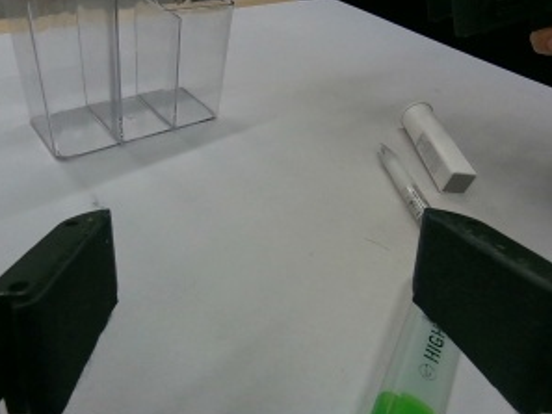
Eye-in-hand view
Estimate the distance between the camera and the green highlighter at x=407, y=379. (in millimeters) Leave out the unit. 169
Need depth of the small white tube at x=439, y=147 from the camera. (in millimeters) Leave out the unit. 308
Guess how far point x=394, y=281 is from the lens. (in millimeters) Leave out the unit. 228
